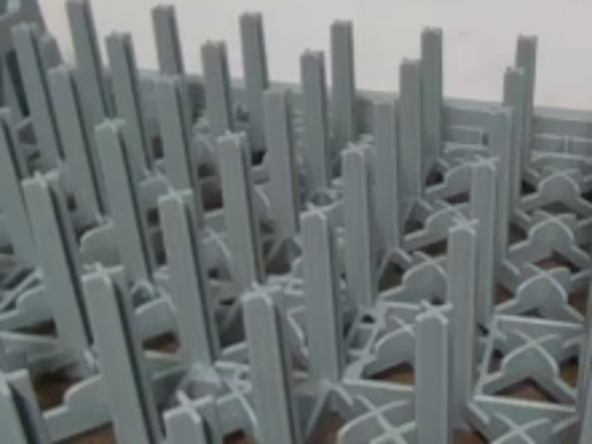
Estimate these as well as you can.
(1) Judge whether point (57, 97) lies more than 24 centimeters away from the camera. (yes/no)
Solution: Yes.
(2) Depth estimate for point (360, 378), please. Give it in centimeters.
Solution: ~34.8 centimeters.
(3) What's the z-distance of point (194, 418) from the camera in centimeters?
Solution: ~22.7 centimeters.
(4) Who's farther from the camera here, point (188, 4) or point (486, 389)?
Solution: Point (188, 4).
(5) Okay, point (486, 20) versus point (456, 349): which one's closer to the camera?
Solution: Point (456, 349).
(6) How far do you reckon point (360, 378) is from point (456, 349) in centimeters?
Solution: ~4.9 centimeters.
